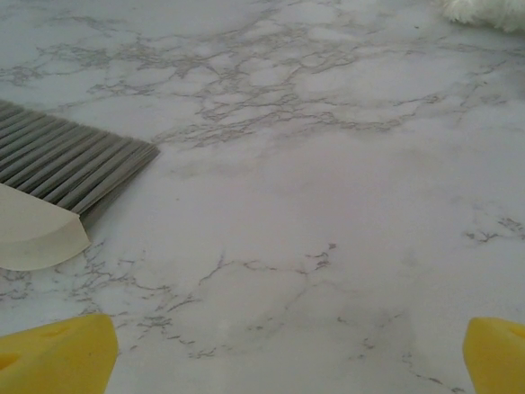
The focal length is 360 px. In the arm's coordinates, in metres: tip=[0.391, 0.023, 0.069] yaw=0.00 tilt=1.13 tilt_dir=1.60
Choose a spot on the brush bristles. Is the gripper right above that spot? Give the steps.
Brush bristles: pixel (72, 163)
Where the gripper would land: (300, 384)
Offset right in the picture ≈ -0.130 m
Offset up in the picture ≈ 0.114 m
Picture right, in the arm's axes = (cos(yaw), sin(yaw)) = (cos(0.00), sin(0.00)) = (1.000, 0.000)
Picture up, in the arm's axes = (-sin(yaw), cos(yaw)) = (0.000, 1.000)
Move = offset right × picture right + offset up × picture up = -0.130 × (1.000, 0.000) + 0.114 × (0.000, 1.000) = (-0.130, 0.114) m
New position = tip + move = (0.391, 0.023) + (-0.130, 0.114) = (0.261, 0.137) m
Distance to move = √((-0.130)² + 0.114²) = 0.173 m
Lined up (within 0.02 m)? 0.173 ≥ 0.02, so no
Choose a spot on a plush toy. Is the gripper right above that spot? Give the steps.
Plush toy: pixel (504, 1)
Where the gripper would land: (300, 384)
Offset right in the picture ≈ 0.150 m
Offset up in the picture ≈ 0.233 m
Picture right, in the arm's axes = (cos(yaw), sin(yaw)) = (cos(0.00), sin(0.00)) = (1.000, 0.000)
Picture up, in the arm's axes = (-sin(yaw), cos(yaw)) = (0.000, 1.000)
Move = offset right × picture right + offset up × picture up = 0.150 × (1.000, 0.000) + 0.233 × (0.000, 1.000) = (0.150, 0.233) m
New position = tip + move = (0.391, 0.023) + (0.150, 0.233) = (0.541, 0.256) m
Distance to move = √(0.150² + 0.233²) = 0.277 m
Lined up (within 0.02 m)? 0.277 ≥ 0.02, so no
